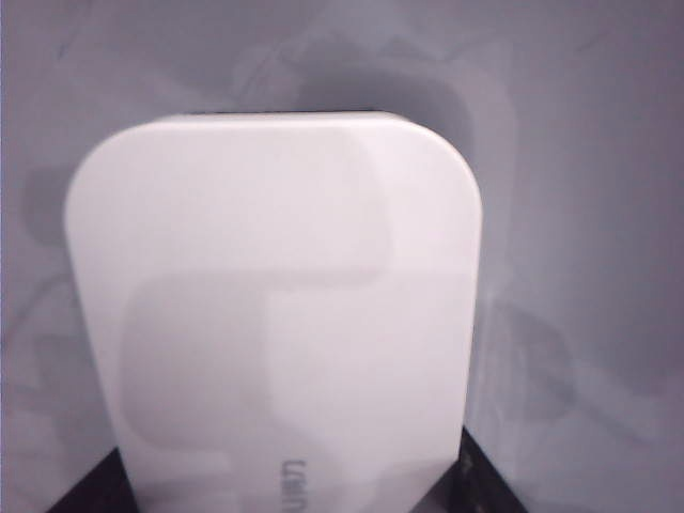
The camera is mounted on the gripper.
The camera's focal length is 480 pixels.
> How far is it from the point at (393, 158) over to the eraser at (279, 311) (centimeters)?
around 2.9 cm
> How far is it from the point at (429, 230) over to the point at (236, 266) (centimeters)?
around 3.0 cm
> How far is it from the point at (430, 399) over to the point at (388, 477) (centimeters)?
around 1.8 cm
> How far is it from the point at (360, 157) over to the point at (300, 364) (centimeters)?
around 3.5 cm
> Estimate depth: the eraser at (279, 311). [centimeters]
around 7.6 cm
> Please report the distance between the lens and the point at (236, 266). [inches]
around 2.9 in
